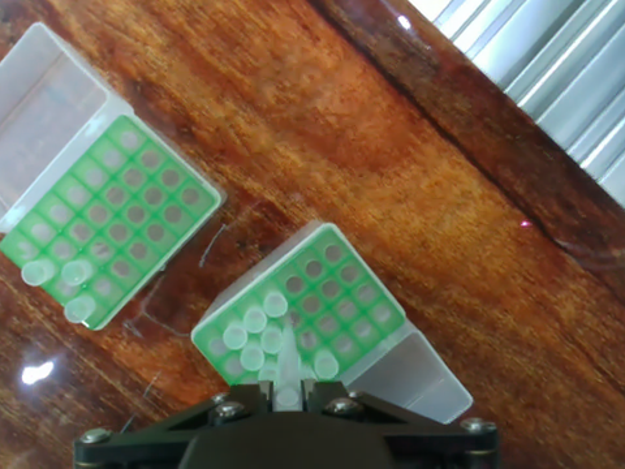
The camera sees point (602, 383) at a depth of 55.4cm.
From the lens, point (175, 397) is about 52.7cm away.
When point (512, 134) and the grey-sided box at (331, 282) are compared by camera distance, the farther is point (512, 134).
